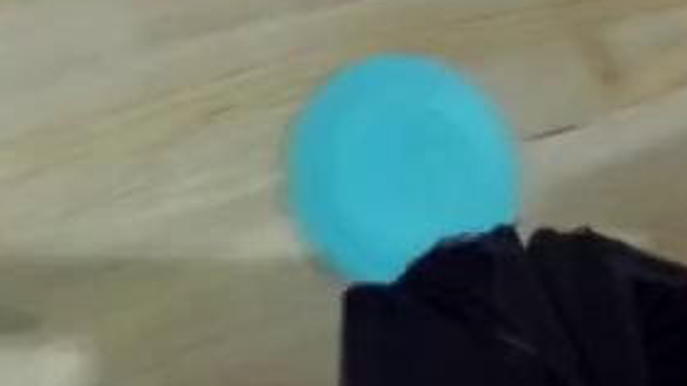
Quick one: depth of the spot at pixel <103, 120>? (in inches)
15.4

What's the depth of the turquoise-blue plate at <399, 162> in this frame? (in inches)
16.8

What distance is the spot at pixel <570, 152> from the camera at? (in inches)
18.2

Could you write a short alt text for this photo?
A blurry view of a round turquoise object on a pale wooden surface, partly covered by a dark gripper.

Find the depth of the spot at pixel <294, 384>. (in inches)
15.5

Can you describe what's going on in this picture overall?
A round, bright turquoise object that looks like a plate or lid rests on a light wood-grained surface. A black gripper reaches in from the lower right and overlaps its edge. The picture is quite blurry, and there is a pale patch in the lower left corner.

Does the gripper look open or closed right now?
The dark fingers at the bottom edge look close together, so it appears closed or nearly closed.

